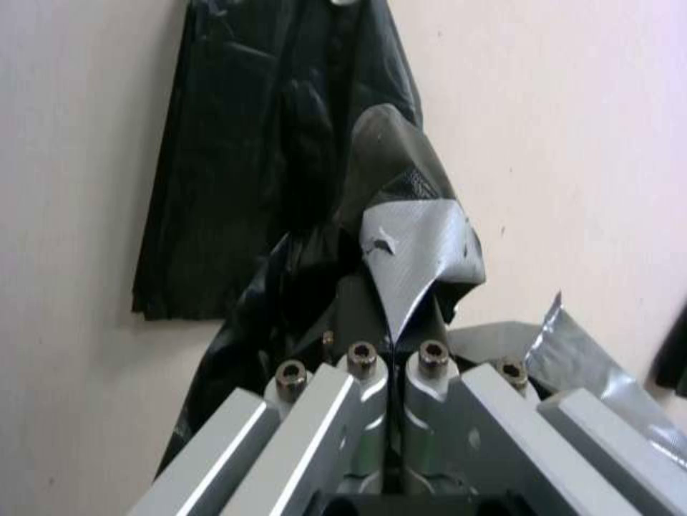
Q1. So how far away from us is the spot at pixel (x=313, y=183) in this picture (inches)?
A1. Roughly 16.6 in.

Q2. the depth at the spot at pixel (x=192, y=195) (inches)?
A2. I'd say 14.2 in.

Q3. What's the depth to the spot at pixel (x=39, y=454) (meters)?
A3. Its depth is about 0.434 m.

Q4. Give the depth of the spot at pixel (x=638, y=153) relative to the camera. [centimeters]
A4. 75.3 cm from the camera.

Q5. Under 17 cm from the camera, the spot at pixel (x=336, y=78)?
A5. nope

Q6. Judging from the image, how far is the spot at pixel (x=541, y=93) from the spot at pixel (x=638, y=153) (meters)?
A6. 0.345 m or so.

